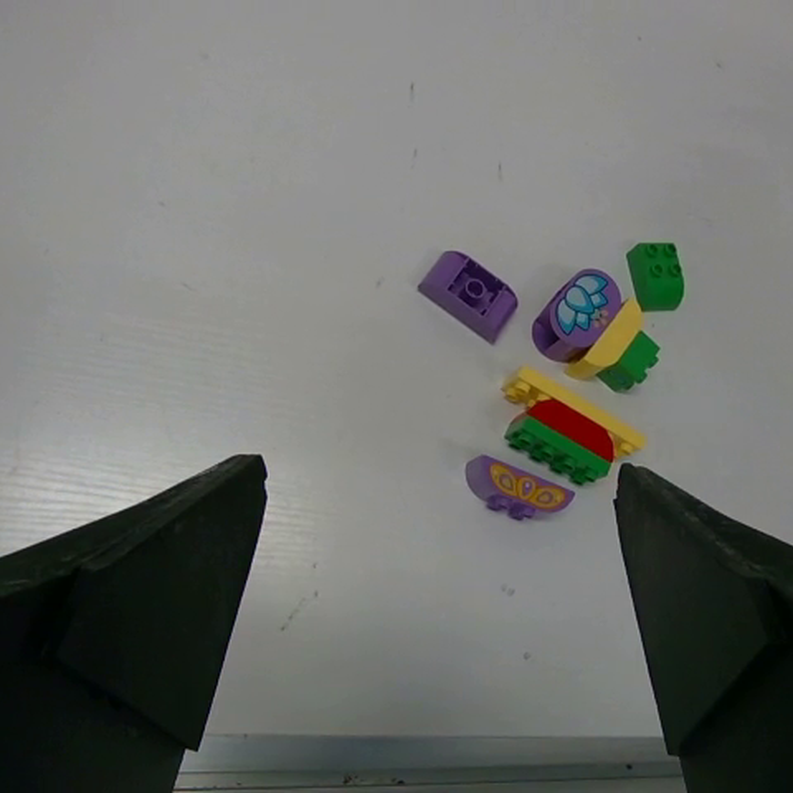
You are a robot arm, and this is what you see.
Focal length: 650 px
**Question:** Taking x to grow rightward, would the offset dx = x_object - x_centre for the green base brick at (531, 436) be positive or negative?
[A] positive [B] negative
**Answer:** A

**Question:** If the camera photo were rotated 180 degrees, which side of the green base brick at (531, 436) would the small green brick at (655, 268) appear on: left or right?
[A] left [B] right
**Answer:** A

